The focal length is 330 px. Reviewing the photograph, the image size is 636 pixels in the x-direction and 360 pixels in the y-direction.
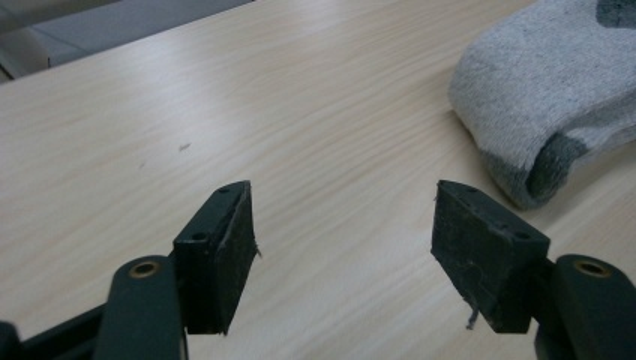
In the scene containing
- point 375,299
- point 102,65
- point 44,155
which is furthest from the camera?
point 102,65

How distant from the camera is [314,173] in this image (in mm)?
222

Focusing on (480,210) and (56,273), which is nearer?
(480,210)

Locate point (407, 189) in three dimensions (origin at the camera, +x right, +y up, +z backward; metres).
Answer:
(0.057, -0.006, -0.210)

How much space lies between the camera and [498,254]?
0.074 metres

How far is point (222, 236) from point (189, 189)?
6.11 inches

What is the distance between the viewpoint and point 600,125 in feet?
0.610

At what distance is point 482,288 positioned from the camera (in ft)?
0.262

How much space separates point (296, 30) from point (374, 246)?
0.264 metres

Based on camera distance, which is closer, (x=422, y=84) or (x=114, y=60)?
(x=422, y=84)

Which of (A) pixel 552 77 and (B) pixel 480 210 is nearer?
(B) pixel 480 210

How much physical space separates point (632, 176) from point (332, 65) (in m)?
0.236

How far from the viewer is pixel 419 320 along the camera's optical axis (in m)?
0.159

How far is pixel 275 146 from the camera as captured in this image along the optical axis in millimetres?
239

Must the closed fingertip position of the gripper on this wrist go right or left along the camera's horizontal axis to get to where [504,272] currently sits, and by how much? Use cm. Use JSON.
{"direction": "right", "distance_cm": 3.2}

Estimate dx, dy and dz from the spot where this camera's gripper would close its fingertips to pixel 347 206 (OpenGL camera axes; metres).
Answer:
(0.009, -0.009, -0.090)

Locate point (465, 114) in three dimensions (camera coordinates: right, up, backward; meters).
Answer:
(0.103, 0.046, -0.227)

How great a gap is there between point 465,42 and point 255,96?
0.701 feet

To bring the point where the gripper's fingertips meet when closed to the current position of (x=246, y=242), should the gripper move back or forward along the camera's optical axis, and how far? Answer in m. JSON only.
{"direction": "back", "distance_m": 0.019}

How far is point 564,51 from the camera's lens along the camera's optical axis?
0.198 m

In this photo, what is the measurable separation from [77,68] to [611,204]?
0.457 meters

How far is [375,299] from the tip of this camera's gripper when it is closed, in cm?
7.8

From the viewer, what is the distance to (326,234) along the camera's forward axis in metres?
0.192

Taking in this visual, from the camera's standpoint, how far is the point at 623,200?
0.198 meters

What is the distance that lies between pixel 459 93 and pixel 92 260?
259 mm

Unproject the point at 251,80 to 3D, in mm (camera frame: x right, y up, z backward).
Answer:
(-60, 90, -294)

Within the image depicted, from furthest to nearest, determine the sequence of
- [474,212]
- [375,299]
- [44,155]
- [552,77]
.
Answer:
[44,155] → [552,77] → [375,299] → [474,212]
